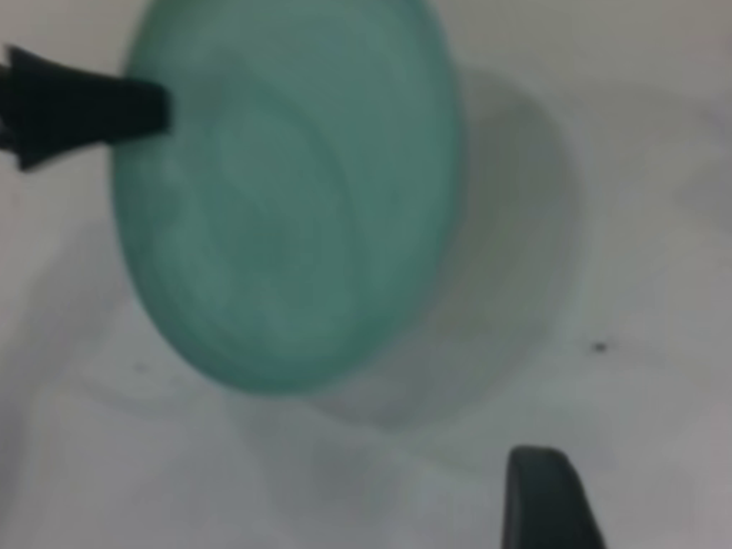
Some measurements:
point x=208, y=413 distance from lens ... 0.496 m
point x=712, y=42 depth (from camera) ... 0.409 m
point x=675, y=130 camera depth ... 0.405 m
